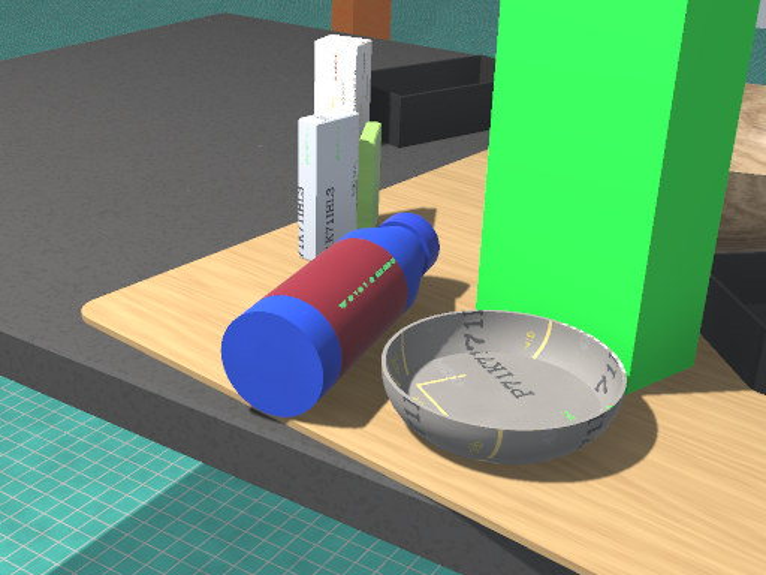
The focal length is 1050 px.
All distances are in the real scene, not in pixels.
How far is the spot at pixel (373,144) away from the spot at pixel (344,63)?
16.4cm
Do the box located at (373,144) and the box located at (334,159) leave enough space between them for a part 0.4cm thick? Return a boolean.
True
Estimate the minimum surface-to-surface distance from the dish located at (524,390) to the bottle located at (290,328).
0.9cm
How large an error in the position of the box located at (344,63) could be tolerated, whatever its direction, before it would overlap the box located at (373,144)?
12.5cm
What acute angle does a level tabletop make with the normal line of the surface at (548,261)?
0°
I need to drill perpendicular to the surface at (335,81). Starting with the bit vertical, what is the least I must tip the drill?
90°
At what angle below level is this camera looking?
25°
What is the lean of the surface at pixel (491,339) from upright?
27°
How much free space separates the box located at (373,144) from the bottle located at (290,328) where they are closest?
4.4cm
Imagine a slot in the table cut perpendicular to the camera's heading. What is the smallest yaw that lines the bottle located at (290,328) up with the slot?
66°
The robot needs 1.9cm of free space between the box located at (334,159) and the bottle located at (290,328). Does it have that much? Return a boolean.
True
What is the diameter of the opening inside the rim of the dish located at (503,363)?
8.6cm
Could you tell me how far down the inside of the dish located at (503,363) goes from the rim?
1.6cm
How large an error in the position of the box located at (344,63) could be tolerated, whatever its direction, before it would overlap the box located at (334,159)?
16.0cm
